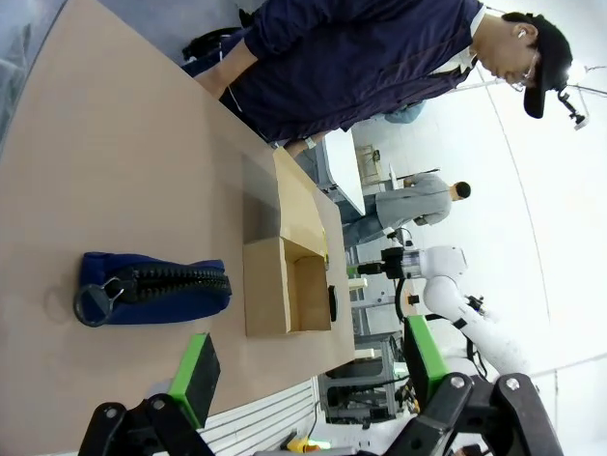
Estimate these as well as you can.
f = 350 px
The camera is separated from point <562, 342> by 316.4 cm.
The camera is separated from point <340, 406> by 272.3 cm.
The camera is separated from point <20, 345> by 24.8 cm.
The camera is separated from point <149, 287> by 33.3 cm.
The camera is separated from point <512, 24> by 61.5 cm.
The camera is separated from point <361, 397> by 269.3 cm.
